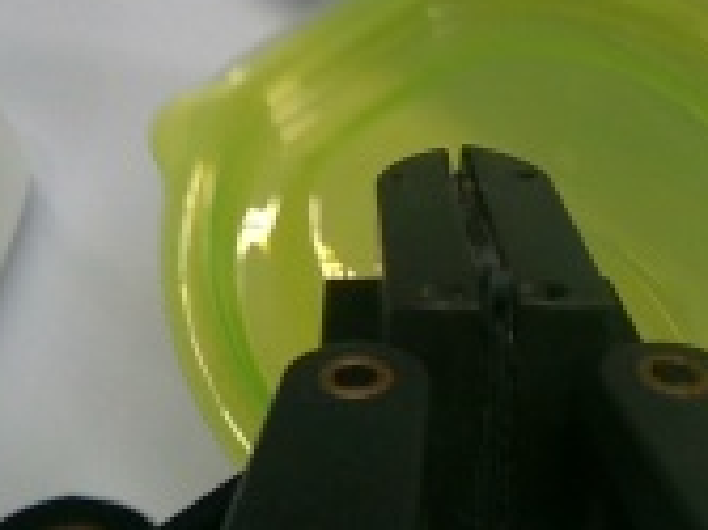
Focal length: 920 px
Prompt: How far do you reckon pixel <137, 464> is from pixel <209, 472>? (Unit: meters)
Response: Around 0.015 meters.

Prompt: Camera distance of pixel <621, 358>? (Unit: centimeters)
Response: Around 7.5 centimeters.

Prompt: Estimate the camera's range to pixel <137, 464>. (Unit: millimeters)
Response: Around 186 millimeters.

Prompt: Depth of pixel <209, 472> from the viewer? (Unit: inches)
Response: Around 7.2 inches.

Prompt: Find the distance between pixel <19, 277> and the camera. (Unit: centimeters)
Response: Around 20.7 centimeters.

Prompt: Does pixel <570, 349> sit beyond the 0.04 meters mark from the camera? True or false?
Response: True.

